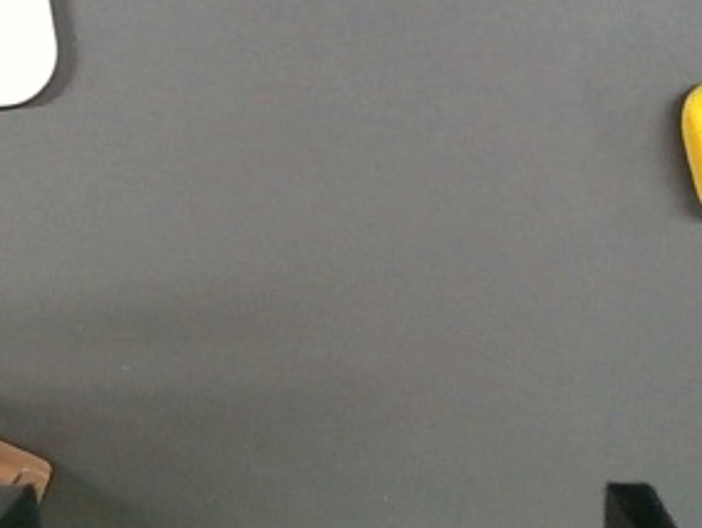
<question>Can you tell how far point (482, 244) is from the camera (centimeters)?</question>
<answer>58.4cm.</answer>
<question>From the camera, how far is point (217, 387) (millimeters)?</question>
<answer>619mm.</answer>
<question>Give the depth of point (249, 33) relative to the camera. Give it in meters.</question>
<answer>0.557m.</answer>
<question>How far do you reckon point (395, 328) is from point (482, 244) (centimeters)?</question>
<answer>7.6cm.</answer>
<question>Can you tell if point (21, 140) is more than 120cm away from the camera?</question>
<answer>No.</answer>
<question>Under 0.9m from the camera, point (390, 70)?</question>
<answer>Yes.</answer>
